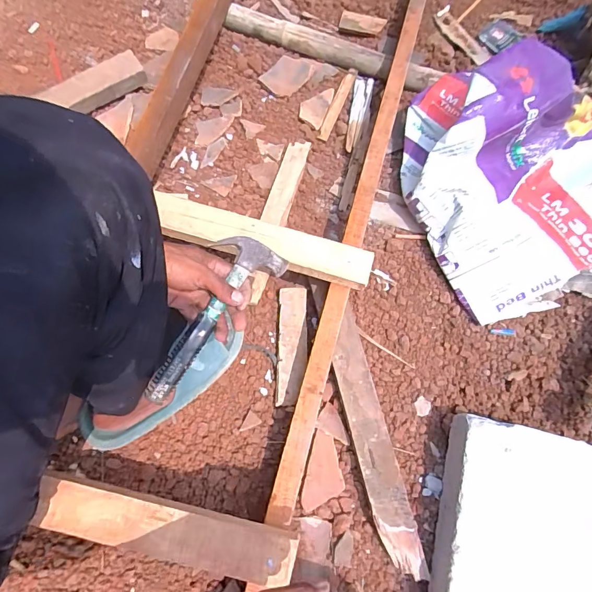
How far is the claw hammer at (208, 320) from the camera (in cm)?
46.2
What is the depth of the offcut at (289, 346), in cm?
66.2
